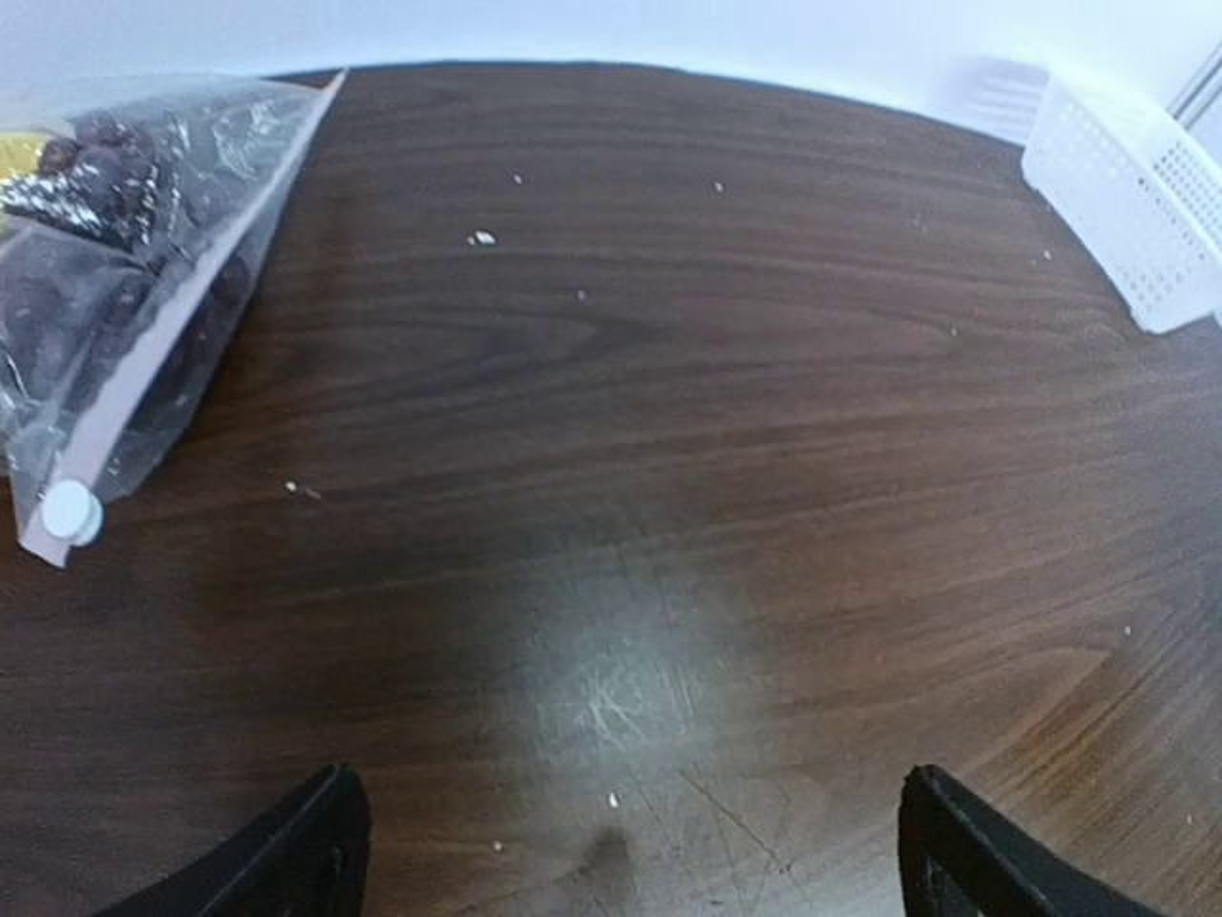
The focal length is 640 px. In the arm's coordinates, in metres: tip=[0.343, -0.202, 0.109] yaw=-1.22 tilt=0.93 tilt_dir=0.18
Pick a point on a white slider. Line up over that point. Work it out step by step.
White slider: pixel (71, 509)
Where the gripper would land: (559, 799)
Offset right in the image ≈ -0.143 m
Offset up in the image ≈ 0.054 m
Image right, in the arm's axes = (cos(yaw), sin(yaw)) = (cos(-1.22), sin(-1.22)) = (0.344, -0.939)
Image up, in the arm's axes = (-sin(yaw), cos(yaw)) = (0.939, 0.344)
Move = offset right × image right + offset up × image up = -0.143 × (0.344, -0.939) + 0.054 × (0.939, 0.344) = (0.002, 0.153) m
New position = tip + move = (0.343, -0.202) + (0.002, 0.153) = (0.345, -0.049) m
Distance to move = √(0.002² + 0.153²) = 0.153 m
Already lined up (within 0.02 m)? 0.153 ≥ 0.02, so no
